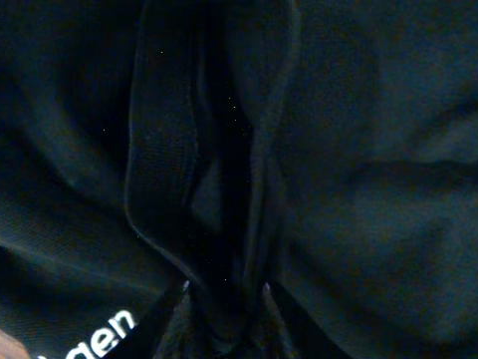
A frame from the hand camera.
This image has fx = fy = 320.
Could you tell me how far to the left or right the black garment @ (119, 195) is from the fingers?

That's 0.045 m left.

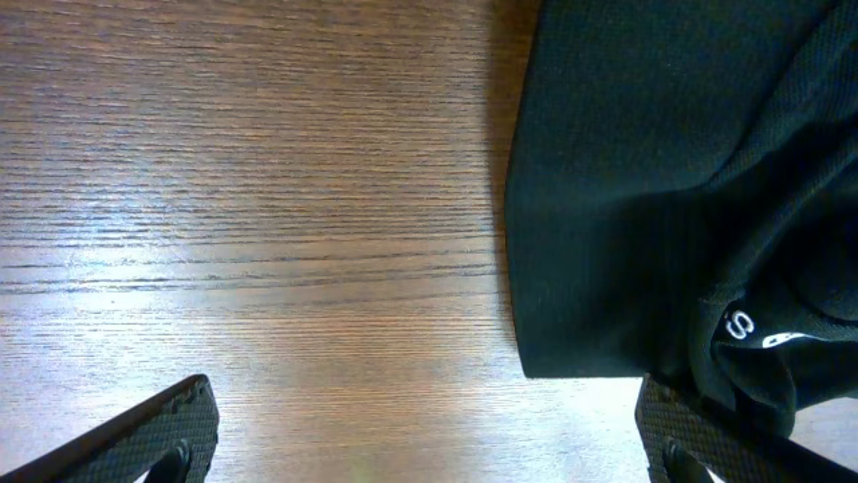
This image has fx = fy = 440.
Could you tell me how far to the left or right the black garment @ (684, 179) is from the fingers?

That's 0.080 m right.

